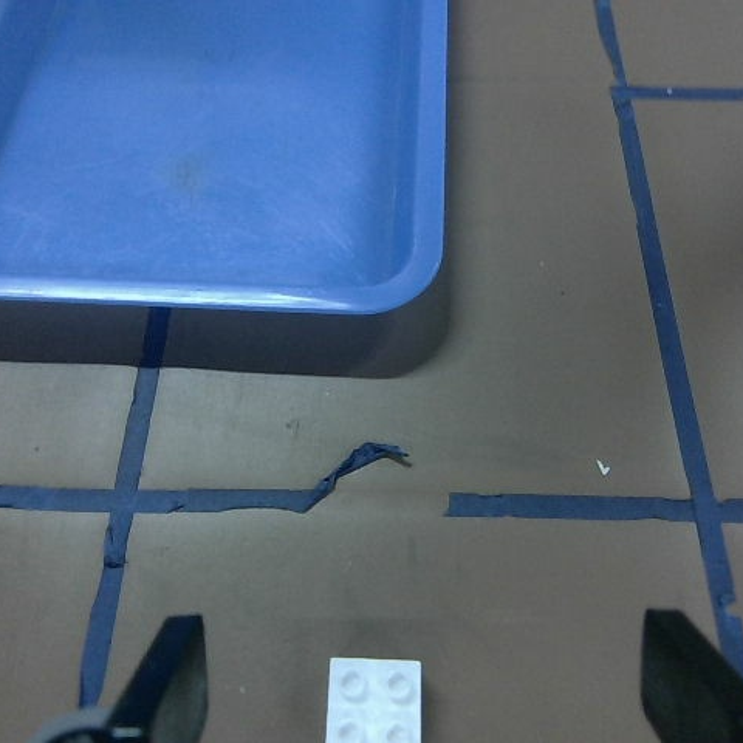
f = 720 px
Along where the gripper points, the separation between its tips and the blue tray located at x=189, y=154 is 24.9 centimetres.
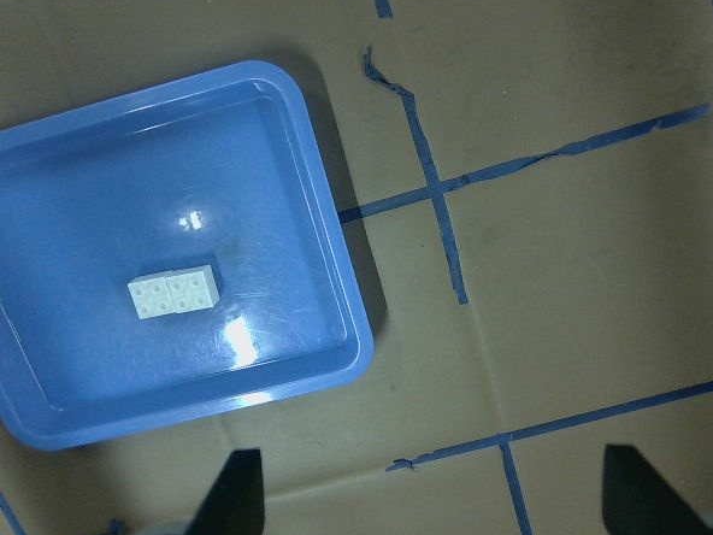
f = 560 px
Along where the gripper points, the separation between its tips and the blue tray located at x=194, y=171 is 30.4 centimetres.
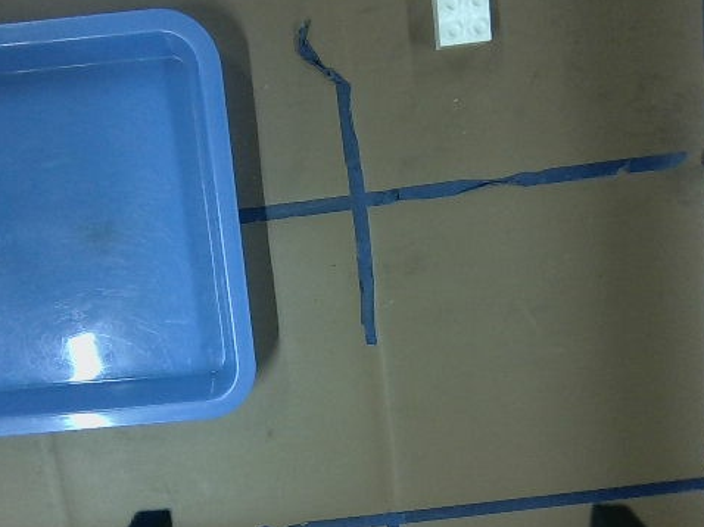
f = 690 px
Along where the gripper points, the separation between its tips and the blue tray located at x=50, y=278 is 32.0 centimetres.
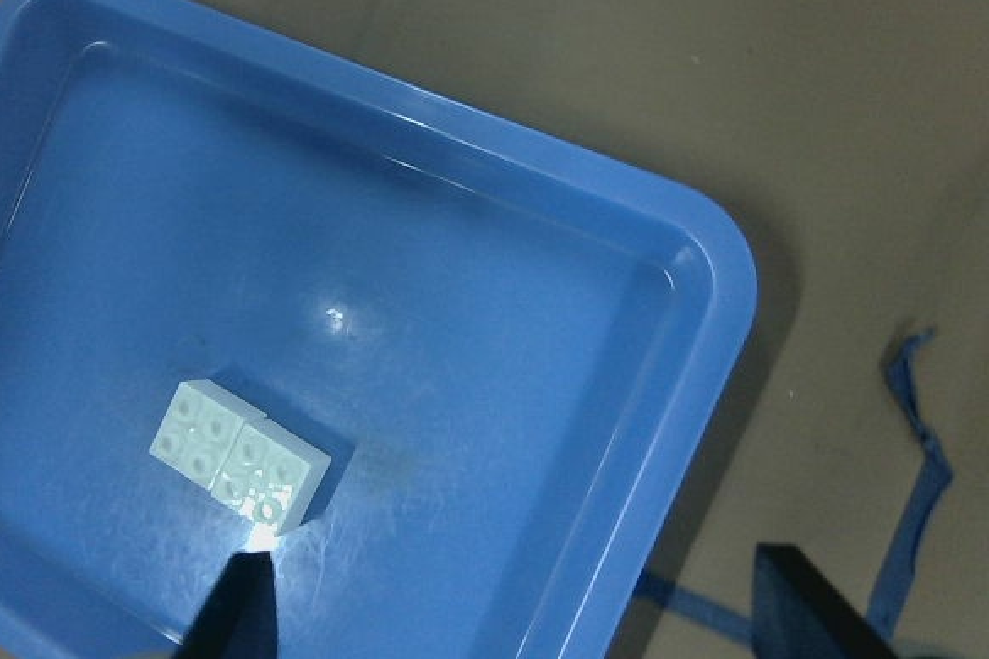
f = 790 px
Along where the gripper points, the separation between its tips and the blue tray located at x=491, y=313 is 14.4 centimetres.
